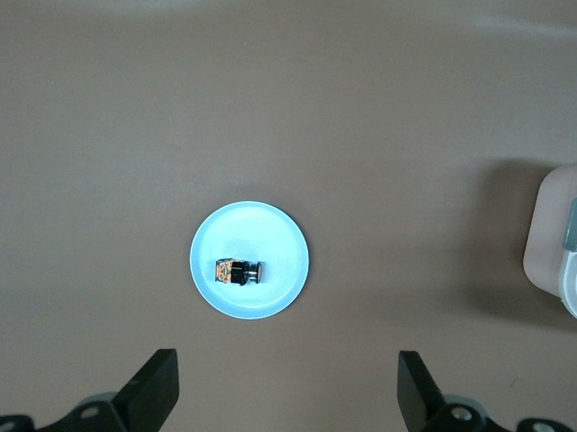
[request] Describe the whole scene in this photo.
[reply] A light blue round plate sits on a plain greyish-beige surface, with a small dark item with a patterned label lying on it. A pale container with a blue-grey clip is partly visible at the right edge. Two black gripper parts reach in from the bottom corners.
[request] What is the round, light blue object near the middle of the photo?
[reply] A plate or shallow dish
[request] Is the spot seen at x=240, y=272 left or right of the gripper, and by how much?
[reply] left by 9.7cm
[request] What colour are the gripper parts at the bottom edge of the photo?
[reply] The gripper parts are black.
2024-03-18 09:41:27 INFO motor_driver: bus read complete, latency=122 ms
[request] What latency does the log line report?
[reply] The log line reports a latency of 122 ms.
